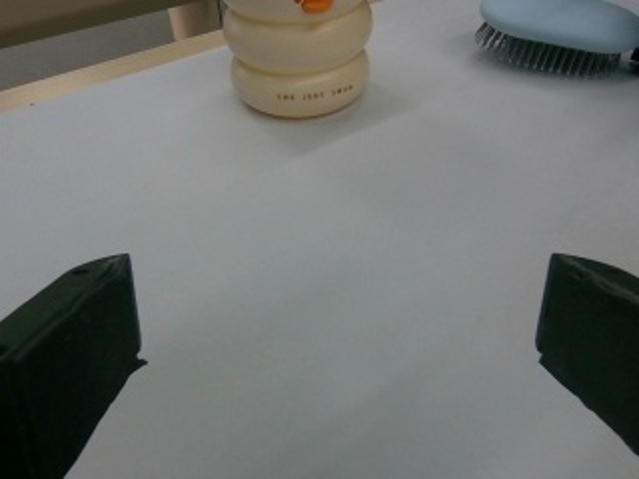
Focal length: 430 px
- Find the depth of the brush at x=560, y=30.
- 331 millimetres
- Find the depth of point x=506, y=282.
- 206 millimetres
- Find the depth of point x=158, y=458.
- 152 millimetres
- Find the depth of point x=378, y=420.
- 161 millimetres
- Find the depth of point x=304, y=142.
- 289 millimetres
- Find the depth of point x=624, y=108.
- 311 millimetres
- Which of these two is further from the camera: point x=338, y=216, point x=582, y=418?
- point x=338, y=216
- What's the straight distance from the brush at x=560, y=30 over to point x=158, y=458?
- 381 millimetres
